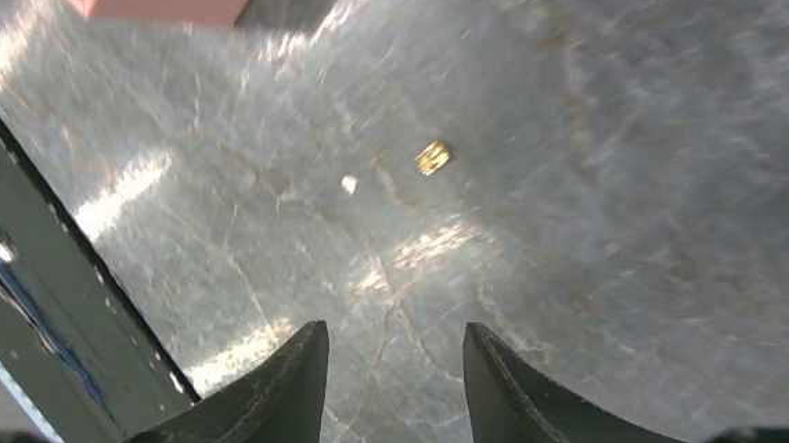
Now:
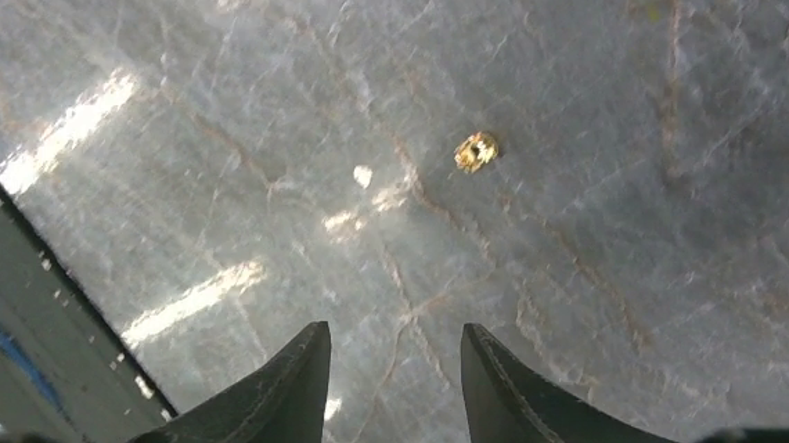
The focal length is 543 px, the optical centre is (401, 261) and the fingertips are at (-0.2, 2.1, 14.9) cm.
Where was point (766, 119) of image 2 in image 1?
[647, 117]
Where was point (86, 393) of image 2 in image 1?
[127, 392]
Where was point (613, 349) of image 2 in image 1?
[559, 316]
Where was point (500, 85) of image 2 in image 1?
[447, 106]
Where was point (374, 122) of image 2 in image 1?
[355, 140]
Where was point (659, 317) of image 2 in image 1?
[592, 285]
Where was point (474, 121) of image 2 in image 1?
[430, 134]
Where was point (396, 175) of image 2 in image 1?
[375, 181]
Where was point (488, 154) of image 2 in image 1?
[443, 159]
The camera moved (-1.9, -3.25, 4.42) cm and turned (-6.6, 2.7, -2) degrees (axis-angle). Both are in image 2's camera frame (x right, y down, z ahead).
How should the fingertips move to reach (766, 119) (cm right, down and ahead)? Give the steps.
Same point in image 1: (647, 117)
Lens distortion: small
Corrected for the turn = (647, 117) rotated by (6.6, -2.7, 2) degrees = (631, 60)
Disparity in x = 631 - 766 = -135 px
Pixels from centre = 631 - 401 = 230 px
Depth = (focal length * move right - pixels from centre * move ahead) / disparity = (543 * (-1.9) - 230 * 4.42) / (-135) = (-1031.7 - 1016.6) / (-135) = -2048.3 / (-135) = 15.2 cm
Right of the camera = (x - centre x) * depth / focal length = (766 - 401) * 15.2 / 543 = 10.2 cm
Down from the camera = (y - centre y) * depth / focal length = (119 - 261) * 15.2 / 543 = -4.0 cm
Offset = (right, down, depth) - fingertips = (10.2, -4.0, 15.2) - (-0.2, 2.1, 14.9) = (10.4, -6.1, 0.3) cm
Would closing now pinch that exact spot? no
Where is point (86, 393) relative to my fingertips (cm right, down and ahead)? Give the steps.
Same point in image 1: (127, 392)
Lens distortion: small
Corrected for the turn = (127, 392) rotated by (6.6, -2.7, 2) degrees = (97, 320)
Disparity in y = 320 - 393 = -73 px
Pixels from centre = 320 - 261 = 59 px
Depth = (focal length * move down - pixels from centre * move ahead) / disparity = (543 * (-3.25) - 59 * 4.42) / (-73) = (-1764.75 - 260.78) / (-73) = -2025.53 / (-73) = 27.7 cm
Right of the camera: about -16.3 cm
Down from the camera: about 6.8 cm
Offset = (right, down, depth) - fingertips = (-16.3, 6.8, 27.7) - (-0.2, 2.1, 14.9) = (-16.1, 4.7, 12.8) cm
Would closing now pinch that exact spot? no
